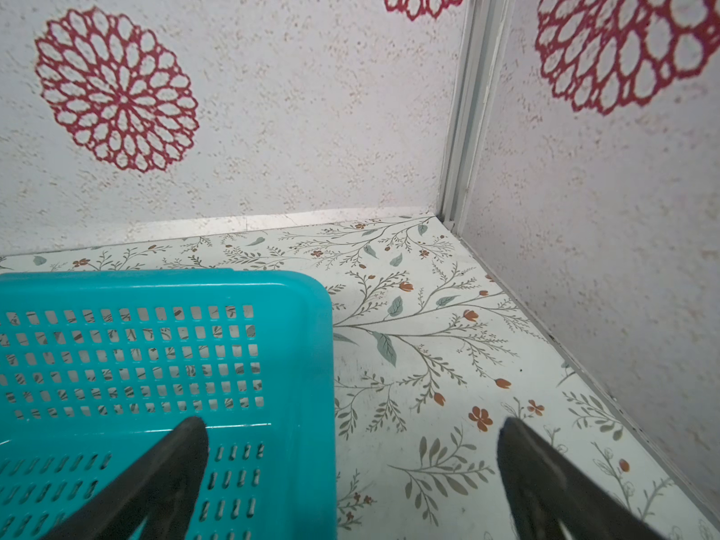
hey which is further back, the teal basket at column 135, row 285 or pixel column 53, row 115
pixel column 53, row 115
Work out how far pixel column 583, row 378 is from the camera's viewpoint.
about 26.2 cm
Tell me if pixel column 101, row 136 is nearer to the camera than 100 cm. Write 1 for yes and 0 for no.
1
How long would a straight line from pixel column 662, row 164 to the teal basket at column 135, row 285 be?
about 39.0 cm
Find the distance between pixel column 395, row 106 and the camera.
about 44.7 cm
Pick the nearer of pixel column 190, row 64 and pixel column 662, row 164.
pixel column 662, row 164
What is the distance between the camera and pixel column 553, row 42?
about 32.8 cm
